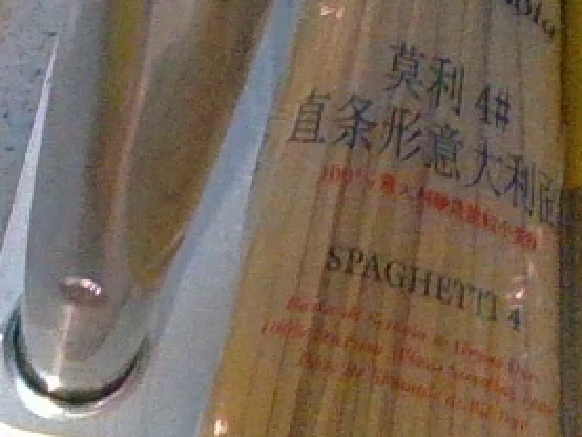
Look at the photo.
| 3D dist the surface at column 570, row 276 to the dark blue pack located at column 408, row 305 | 5.1 centimetres |
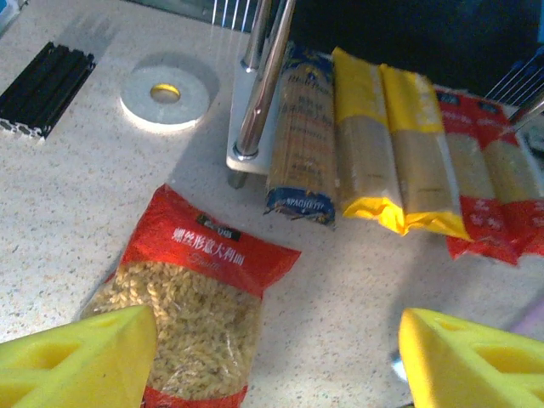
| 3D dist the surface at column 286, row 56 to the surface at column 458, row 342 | 45.7 centimetres |
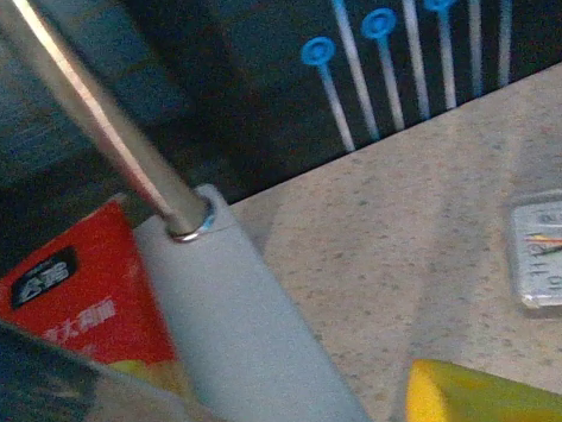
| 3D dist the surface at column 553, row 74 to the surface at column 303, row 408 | 27.0 centimetres |
